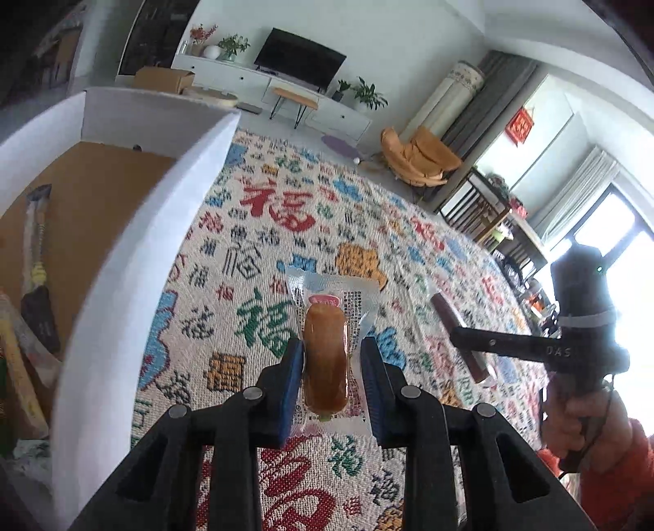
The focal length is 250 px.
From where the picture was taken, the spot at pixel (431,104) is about 212.5cm away.
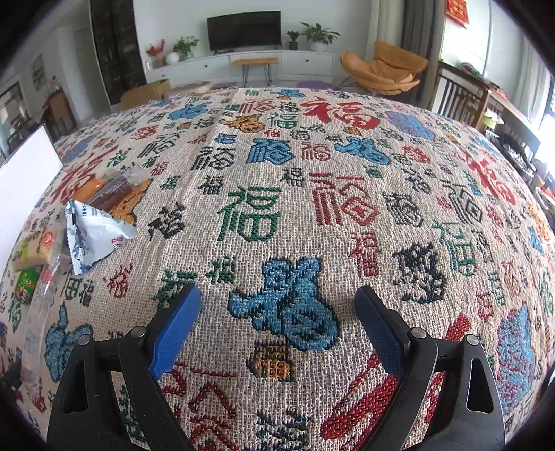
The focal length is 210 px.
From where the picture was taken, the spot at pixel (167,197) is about 16.4cm away.
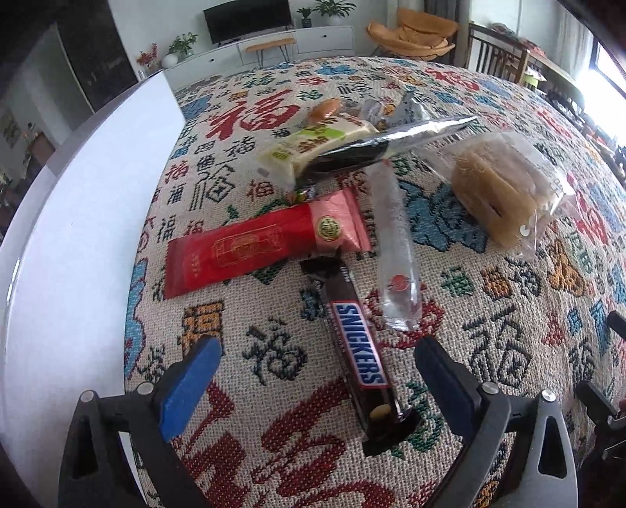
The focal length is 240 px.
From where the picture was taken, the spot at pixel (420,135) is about 13.6cm away.
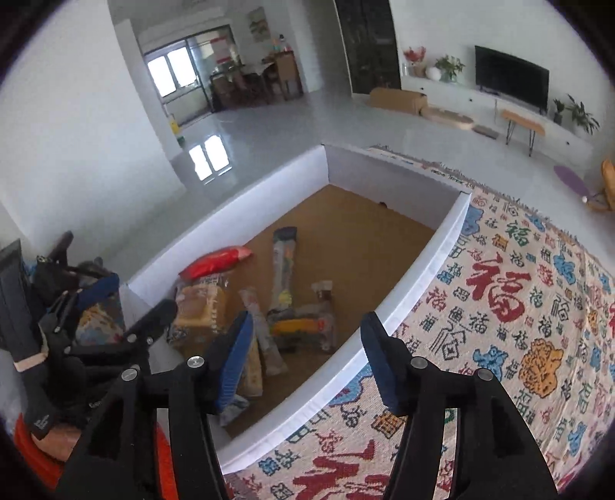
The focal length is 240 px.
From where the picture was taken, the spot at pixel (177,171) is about 225.2cm away.
